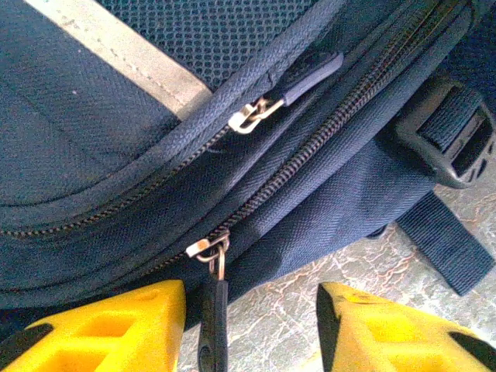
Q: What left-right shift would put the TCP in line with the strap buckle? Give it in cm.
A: 6.8 right
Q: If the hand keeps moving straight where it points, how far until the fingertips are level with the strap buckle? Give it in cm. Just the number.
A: 2.0
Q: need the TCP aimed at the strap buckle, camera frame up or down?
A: up
